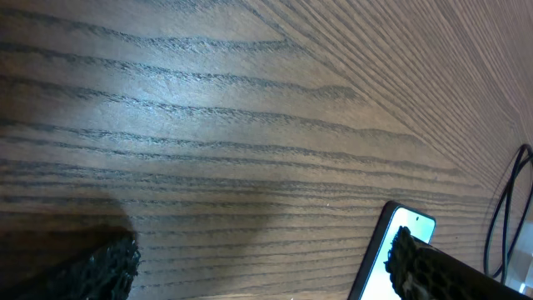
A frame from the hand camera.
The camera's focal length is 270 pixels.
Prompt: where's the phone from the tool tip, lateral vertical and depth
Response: 0.075 m right, 0.096 m down and 0.059 m forward to reach the phone.

